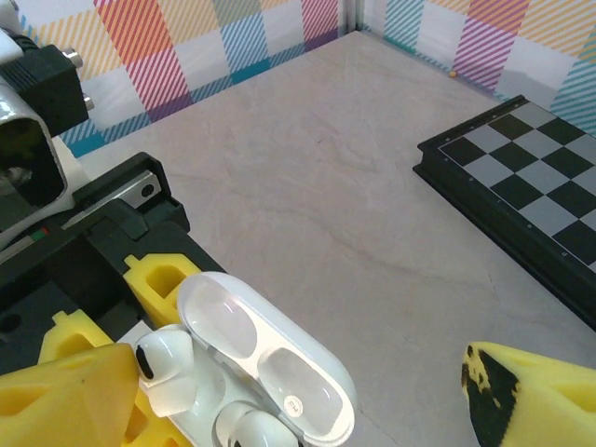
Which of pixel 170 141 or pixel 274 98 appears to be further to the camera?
pixel 274 98

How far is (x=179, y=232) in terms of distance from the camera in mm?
131

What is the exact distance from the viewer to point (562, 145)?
0.432 metres

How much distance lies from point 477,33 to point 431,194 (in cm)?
30.5

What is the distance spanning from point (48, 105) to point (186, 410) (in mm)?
144

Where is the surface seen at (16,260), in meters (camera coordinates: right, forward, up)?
(-0.088, 0.115, -0.011)

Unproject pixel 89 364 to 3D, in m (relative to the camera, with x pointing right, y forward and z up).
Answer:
(-0.044, 0.078, -0.030)

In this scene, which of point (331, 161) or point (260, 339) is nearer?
point (260, 339)

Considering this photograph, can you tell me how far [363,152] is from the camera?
0.517 meters

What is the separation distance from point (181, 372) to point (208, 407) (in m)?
0.012

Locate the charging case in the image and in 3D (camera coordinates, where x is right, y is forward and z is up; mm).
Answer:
(265, 358), at (-7, 99, -36)

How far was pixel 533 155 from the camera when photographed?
16.78 inches

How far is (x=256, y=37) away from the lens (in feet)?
2.260

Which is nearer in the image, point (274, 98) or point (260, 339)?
point (260, 339)

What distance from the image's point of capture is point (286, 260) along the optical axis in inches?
16.59

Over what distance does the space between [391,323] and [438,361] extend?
5.4 cm

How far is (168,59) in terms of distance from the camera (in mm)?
619

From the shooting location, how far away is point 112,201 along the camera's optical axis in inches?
5.19
